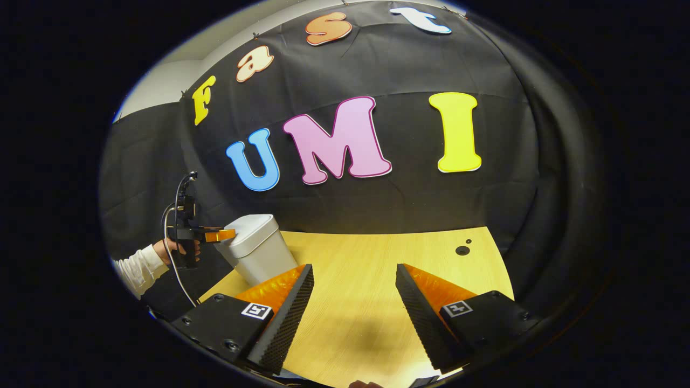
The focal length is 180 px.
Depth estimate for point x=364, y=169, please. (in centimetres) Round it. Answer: That's 56 cm.
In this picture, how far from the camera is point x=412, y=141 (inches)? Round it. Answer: Roughly 18 in.
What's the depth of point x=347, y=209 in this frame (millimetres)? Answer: 661 mm from the camera.
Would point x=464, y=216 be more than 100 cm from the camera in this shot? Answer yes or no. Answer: no
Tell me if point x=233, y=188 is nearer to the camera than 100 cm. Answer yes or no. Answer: yes
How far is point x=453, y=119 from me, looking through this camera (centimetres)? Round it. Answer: 39 cm.
